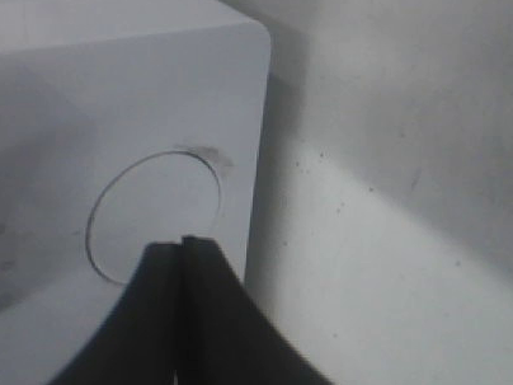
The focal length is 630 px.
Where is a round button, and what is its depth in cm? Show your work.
Position in the image: (153, 217)
Opposite edges: (85, 248), (219, 172)
Size in pixels = sqrt((219 - 85)**2 + (248 - 172)**2) = 154 px
Physical size ~ 3.5 cm
Depth = focal length * physical size / size in pixels = 630 * 3.5 / 154 = 14.3 cm
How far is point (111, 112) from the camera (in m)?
0.128
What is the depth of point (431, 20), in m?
0.125
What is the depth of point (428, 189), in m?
0.131
